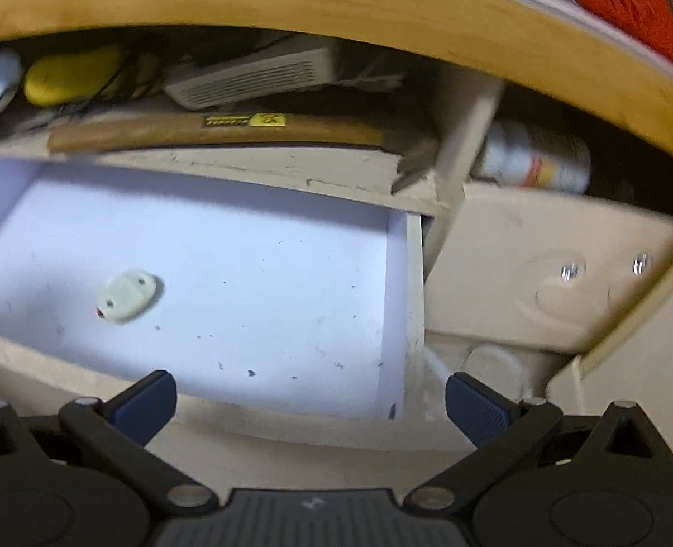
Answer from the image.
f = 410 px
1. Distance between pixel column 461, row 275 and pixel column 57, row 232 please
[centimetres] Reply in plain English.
Straight-line distance, pixel column 461, row 275 to pixel column 57, row 232: 37.8 centimetres.
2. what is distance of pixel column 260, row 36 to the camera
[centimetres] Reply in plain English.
The estimated depth of pixel column 260, row 36 from the camera is 30.5 centimetres.
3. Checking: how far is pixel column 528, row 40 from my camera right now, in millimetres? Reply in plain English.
Seen from the camera, pixel column 528, row 40 lies at a depth of 191 millimetres.
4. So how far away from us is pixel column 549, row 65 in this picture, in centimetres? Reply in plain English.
The distance between the lens and pixel column 549, row 65 is 19.9 centimetres.
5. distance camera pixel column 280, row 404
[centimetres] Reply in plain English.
Relative to the camera, pixel column 280, row 404 sits at a depth of 28.4 centimetres.
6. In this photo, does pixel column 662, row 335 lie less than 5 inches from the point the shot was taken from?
no
